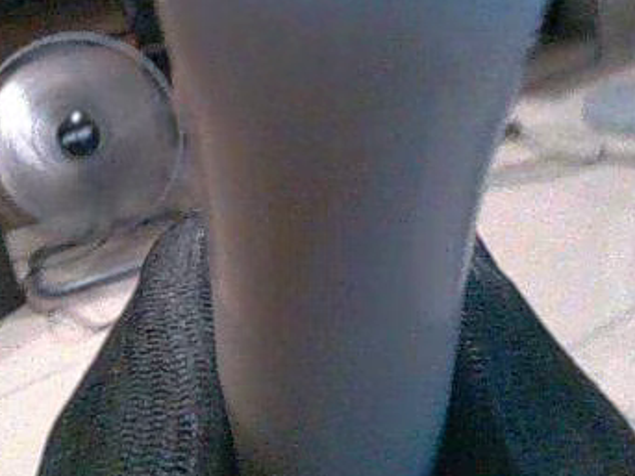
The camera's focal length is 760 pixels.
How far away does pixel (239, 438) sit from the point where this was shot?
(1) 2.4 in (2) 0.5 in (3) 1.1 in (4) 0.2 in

1

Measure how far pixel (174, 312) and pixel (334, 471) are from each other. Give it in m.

0.020 m

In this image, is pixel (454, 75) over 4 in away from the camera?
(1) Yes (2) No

2

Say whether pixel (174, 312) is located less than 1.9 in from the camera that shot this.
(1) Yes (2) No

2

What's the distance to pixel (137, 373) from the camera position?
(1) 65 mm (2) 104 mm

1

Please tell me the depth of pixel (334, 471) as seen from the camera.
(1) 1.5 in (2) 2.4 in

2

